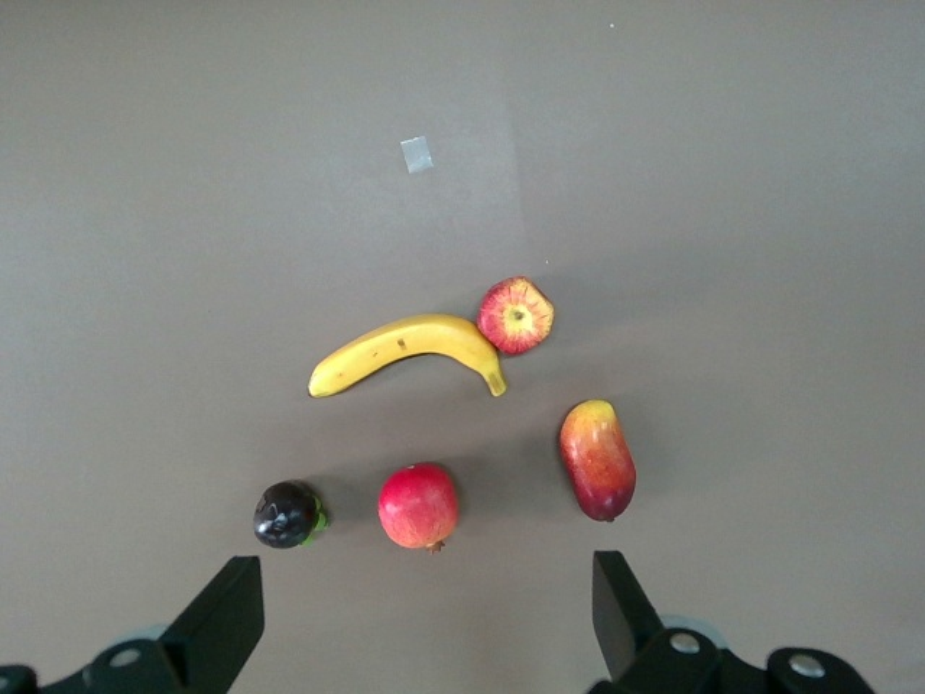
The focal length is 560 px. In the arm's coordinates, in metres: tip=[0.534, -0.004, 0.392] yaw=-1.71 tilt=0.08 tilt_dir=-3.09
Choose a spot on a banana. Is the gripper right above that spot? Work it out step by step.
Banana: at (428, 333)
Spot straight below the gripper: (450, 354)
Error right in the picture ~ -0.020 m
Error up in the picture ~ 0.020 m
Picture right, in the arm's axes = (cos(yaw), sin(yaw)) = (cos(-1.71), sin(-1.71)) = (-0.139, -0.990)
Picture up, in the arm's axes = (-sin(yaw), cos(yaw)) = (0.990, -0.139)
Move = error right * picture right + error up * picture up = -0.020 * (-0.139, -0.990) + 0.020 * (0.990, -0.139) = (0.023, 0.017) m
Target = tip + move = (0.534, -0.004) + (0.023, 0.017) = (0.557, 0.013) m
Length of the move = sqrt(0.023**2 + 0.017**2) = 0.029 m
Lined up (within 0.02 m)? 0.029 >= 0.02, so no
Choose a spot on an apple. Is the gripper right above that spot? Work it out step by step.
Apple: at (515, 314)
Spot straight below the gripper: (450, 354)
Error right in the picture ~ 0.058 m
Error up in the picture ~ 0.039 m
Picture right, in the arm's axes = (cos(yaw), sin(yaw)) = (cos(-1.71), sin(-1.71)) = (-0.139, -0.990)
Picture up, in the arm's axes = (-sin(yaw), cos(yaw)) = (0.990, -0.139)
Move = error right * picture right + error up * picture up = 0.058 * (-0.139, -0.990) + 0.039 * (0.990, -0.139) = (0.031, -0.063) m
Target = tip + move = (0.534, -0.004) + (0.031, -0.063) = (0.565, -0.067) m
Length of the move = sqrt(0.031**2 + (-0.063)**2) = 0.070 m
Lined up (within 0.02 m)? 0.070 >= 0.02, so no
